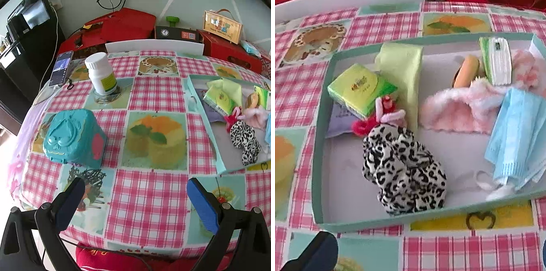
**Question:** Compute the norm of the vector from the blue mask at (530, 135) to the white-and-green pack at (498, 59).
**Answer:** 79 millimeters.

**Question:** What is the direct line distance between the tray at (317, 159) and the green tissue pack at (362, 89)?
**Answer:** 83 millimeters.

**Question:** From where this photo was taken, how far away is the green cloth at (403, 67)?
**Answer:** 264 millimeters.

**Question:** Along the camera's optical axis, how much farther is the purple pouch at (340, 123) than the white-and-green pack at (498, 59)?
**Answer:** 40 millimeters.

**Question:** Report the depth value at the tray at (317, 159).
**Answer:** 227 millimeters.

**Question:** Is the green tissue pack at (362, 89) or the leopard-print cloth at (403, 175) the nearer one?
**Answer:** The leopard-print cloth.

